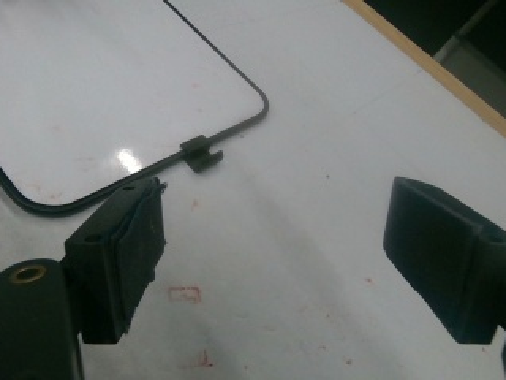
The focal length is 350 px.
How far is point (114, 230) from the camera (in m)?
0.071
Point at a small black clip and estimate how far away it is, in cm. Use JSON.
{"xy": [200, 160], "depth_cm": 18.7}
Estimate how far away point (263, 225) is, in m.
0.183
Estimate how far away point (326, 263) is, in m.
0.183
